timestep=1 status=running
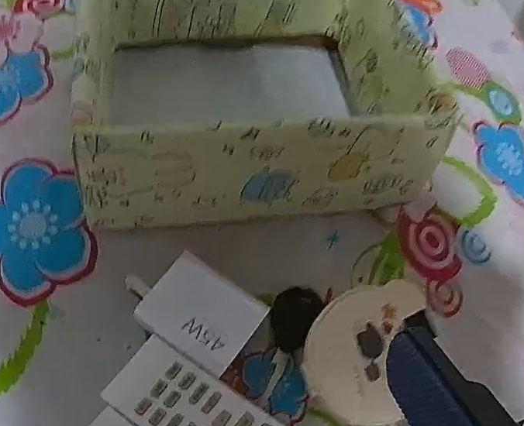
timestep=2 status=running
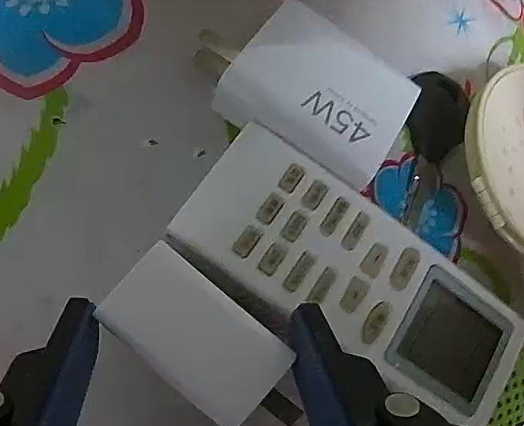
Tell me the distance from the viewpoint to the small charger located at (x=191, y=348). It's about 11.1 centimeters away.
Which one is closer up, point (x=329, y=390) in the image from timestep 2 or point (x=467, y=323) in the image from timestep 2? It's point (x=329, y=390) in the image from timestep 2.
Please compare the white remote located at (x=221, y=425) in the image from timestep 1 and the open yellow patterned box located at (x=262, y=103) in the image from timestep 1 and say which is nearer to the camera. The white remote is closer to the camera.
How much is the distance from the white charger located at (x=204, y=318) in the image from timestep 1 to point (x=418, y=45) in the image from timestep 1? It comes to 19.6 centimeters.
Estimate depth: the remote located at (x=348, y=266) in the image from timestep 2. That's 13.8 centimeters.
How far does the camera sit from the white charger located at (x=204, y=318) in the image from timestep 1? 23.7 centimeters.
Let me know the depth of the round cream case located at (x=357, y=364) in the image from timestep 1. I'd estimate 23.2 centimeters.
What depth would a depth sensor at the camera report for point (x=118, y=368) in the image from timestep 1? It's 23.9 centimeters away.
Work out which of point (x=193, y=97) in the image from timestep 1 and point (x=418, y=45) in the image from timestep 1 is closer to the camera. That would be point (x=418, y=45) in the image from timestep 1.
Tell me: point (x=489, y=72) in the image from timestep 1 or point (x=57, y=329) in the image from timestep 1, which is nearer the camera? That's point (x=57, y=329) in the image from timestep 1.
